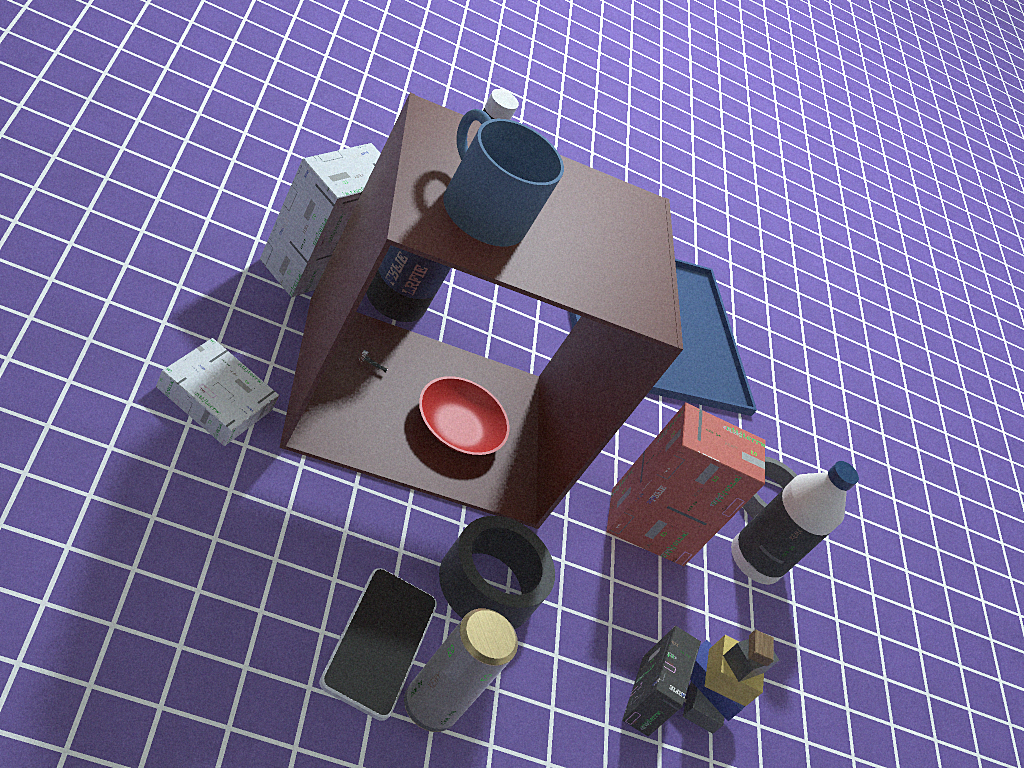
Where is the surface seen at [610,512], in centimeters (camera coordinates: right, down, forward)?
(10.9, 14.2, 138.4)

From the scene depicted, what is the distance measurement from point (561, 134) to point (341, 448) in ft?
2.496

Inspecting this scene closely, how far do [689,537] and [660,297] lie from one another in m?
0.312

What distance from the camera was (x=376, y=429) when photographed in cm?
131.1

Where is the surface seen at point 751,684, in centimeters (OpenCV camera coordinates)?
(23.2, 29.1, 121.6)

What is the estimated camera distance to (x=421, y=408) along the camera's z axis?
1327 millimetres

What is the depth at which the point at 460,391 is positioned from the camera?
1.385 metres

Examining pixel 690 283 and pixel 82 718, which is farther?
pixel 690 283

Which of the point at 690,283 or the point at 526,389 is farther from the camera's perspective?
the point at 690,283

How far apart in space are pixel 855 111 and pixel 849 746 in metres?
1.393

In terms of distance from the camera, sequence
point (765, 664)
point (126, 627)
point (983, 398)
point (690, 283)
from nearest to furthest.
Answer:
point (126, 627) < point (765, 664) < point (690, 283) < point (983, 398)

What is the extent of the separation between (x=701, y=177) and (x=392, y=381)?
2.582 feet

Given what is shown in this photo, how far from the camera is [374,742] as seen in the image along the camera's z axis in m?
1.086

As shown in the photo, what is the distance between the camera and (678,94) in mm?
2088

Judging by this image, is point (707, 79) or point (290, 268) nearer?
point (290, 268)

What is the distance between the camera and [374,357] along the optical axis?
4.519ft

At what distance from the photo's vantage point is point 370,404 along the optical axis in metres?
1.330

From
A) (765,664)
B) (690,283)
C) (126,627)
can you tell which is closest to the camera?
(126,627)

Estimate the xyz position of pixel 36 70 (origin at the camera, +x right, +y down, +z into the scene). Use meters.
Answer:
(-0.547, -0.361, 1.442)

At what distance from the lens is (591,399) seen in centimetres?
129.1

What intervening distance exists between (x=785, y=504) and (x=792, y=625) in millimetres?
146

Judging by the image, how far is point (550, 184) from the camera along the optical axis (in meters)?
1.071

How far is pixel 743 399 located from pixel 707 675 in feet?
1.593
